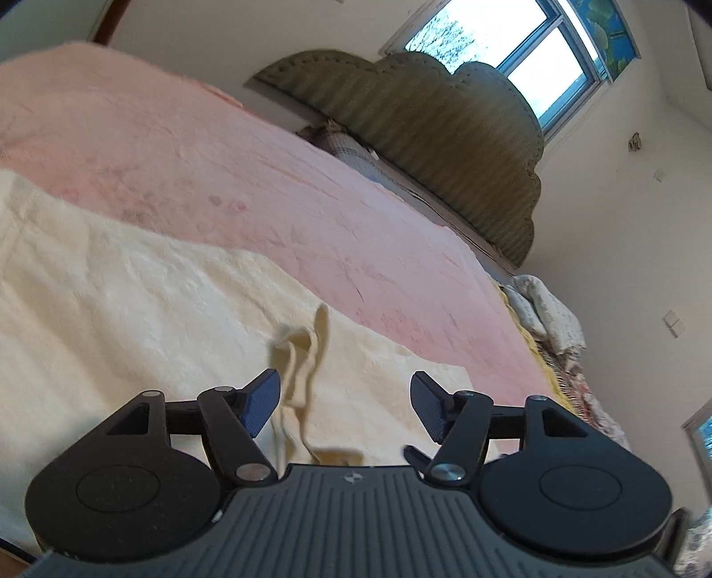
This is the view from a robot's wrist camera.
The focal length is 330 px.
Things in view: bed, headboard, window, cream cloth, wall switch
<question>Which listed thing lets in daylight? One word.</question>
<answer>Window</answer>
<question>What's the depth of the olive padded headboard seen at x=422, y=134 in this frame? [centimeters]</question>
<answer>Approximately 140.8 cm.</answer>
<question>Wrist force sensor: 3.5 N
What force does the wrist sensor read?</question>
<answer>The wrist force sensor reads 3.5 N.</answer>
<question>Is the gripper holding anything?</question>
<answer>No, it's empty.</answer>
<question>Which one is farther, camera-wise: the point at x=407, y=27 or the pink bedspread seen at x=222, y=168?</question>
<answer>The point at x=407, y=27.</answer>
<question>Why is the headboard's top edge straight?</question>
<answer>The headboard's top edge is actually scalloped, not straight.</answer>
